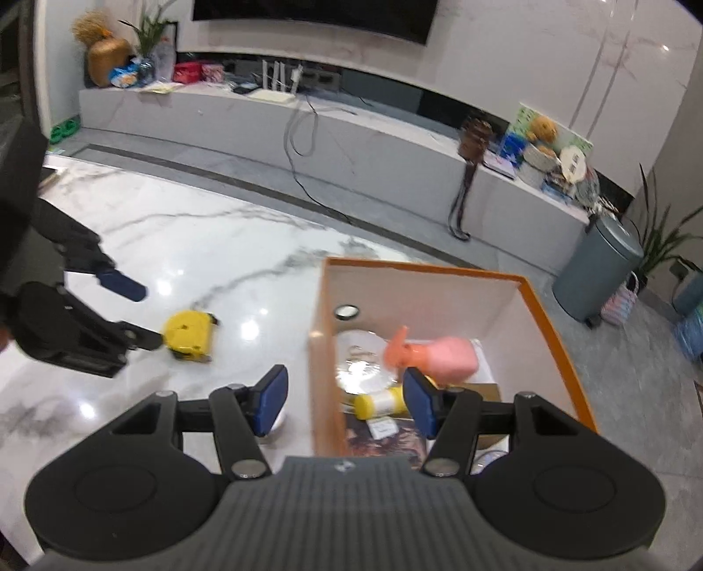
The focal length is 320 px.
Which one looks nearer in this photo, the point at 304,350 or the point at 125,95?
the point at 304,350

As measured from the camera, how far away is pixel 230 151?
143.6cm

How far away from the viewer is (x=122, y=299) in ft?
1.080

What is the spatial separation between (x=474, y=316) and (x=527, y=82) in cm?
130.0

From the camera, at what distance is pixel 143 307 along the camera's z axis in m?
0.330

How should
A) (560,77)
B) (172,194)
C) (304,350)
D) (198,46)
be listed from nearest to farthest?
1. (304,350)
2. (172,194)
3. (560,77)
4. (198,46)

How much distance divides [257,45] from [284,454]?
1.772m

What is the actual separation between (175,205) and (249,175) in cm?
97.0

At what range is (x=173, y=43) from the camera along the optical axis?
50.90 inches

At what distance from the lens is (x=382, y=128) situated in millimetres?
1202

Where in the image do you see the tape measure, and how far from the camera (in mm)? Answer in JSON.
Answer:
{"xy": [189, 336], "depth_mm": 299}

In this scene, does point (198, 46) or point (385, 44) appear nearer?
point (385, 44)

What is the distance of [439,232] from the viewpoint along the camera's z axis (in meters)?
1.310

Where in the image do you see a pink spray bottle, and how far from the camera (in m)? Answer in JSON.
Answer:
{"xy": [444, 354], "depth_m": 0.310}

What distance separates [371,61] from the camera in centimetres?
119.4

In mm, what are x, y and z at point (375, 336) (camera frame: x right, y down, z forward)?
(30, 39, 330)

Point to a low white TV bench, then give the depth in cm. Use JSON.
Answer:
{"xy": [352, 145], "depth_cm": 124.9}

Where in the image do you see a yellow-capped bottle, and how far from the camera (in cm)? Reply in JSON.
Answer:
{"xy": [380, 403], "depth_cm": 26.9}

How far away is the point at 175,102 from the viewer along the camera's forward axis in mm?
1323

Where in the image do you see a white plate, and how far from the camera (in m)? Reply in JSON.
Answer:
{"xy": [358, 352], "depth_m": 0.314}

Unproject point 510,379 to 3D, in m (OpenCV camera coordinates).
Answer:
(0.180, 0.090, 0.321)

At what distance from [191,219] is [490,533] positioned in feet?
1.671

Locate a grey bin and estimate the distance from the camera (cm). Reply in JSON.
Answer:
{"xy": [596, 268], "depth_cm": 98.4}
